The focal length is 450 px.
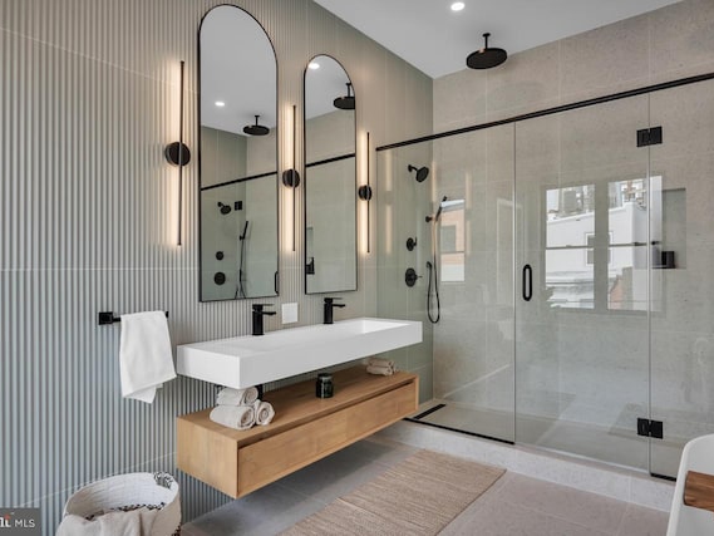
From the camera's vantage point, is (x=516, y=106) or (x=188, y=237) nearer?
(x=188, y=237)

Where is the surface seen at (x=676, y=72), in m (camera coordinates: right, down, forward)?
(2.03, -1.24, 2.90)

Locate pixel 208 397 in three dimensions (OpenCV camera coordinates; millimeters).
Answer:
(-729, 636, 2235)

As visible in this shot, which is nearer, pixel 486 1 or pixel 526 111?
pixel 486 1

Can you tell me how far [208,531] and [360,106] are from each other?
2675mm

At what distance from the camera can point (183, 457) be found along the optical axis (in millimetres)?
2016

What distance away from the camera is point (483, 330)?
3.30 metres

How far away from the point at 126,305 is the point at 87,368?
11.0 inches

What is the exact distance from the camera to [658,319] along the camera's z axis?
8.50 ft

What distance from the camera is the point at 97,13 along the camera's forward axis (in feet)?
5.93

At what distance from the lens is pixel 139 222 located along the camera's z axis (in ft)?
6.37

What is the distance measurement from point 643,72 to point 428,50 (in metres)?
1.46

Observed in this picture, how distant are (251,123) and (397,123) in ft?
4.73

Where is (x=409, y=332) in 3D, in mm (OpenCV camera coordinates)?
(317, 385, 2736)

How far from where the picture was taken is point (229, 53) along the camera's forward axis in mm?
2308

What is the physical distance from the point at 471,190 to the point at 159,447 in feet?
8.32

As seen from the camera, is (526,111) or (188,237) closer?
(188,237)

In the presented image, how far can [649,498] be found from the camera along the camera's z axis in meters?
2.30

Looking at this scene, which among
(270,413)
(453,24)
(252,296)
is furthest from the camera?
(453,24)

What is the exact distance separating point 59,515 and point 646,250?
3.08 m

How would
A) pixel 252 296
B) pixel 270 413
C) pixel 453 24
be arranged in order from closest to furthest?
pixel 270 413
pixel 252 296
pixel 453 24

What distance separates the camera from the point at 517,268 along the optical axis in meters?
3.04

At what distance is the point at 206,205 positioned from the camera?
7.17 feet
